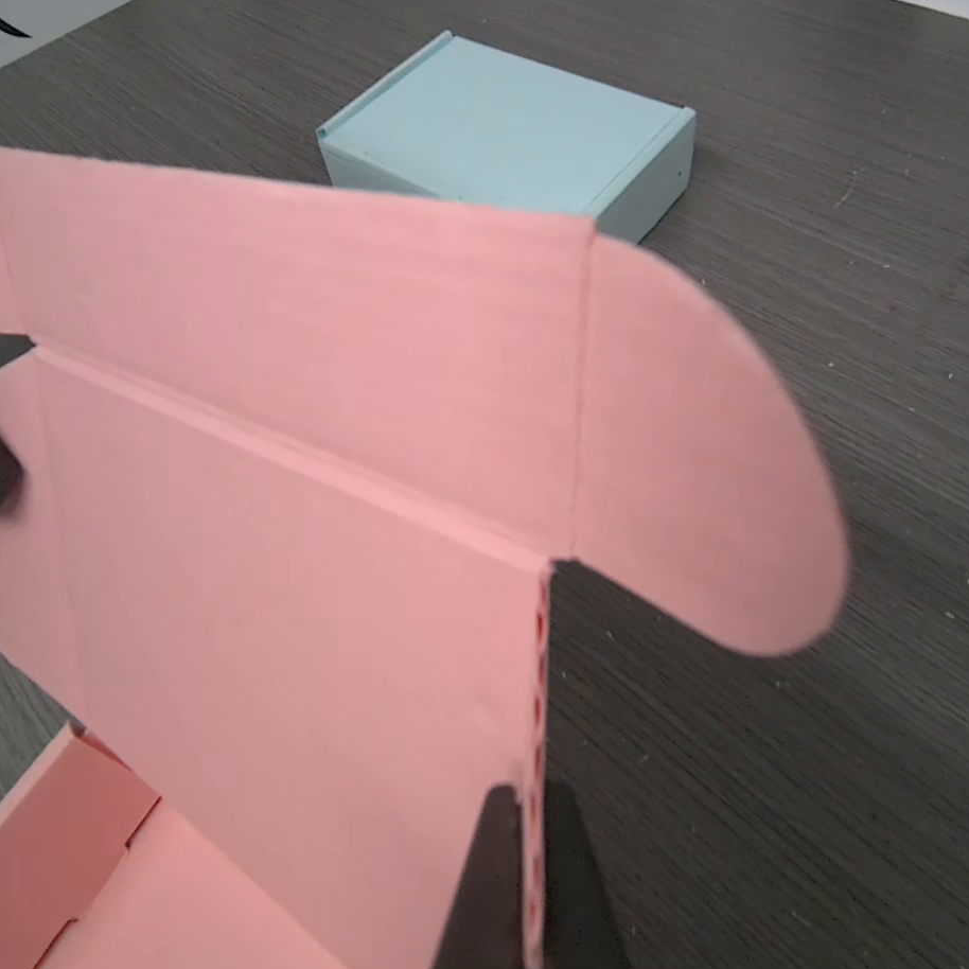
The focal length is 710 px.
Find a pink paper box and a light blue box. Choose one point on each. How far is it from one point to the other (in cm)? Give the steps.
Pink paper box: pixel (332, 408), depth ≈ 10.4 cm
Light blue box: pixel (480, 125), depth ≈ 33.9 cm
Difference across the image ≈ 12.7 cm
Depth difference = 33.9 − 10.4 = 23.5 cm
Distance = √(difference across the image² + depth difference²) = √(12.7² + 23.5²) = 26.7 cm
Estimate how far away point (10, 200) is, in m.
0.129
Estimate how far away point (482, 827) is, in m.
0.082
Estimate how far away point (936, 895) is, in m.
0.187
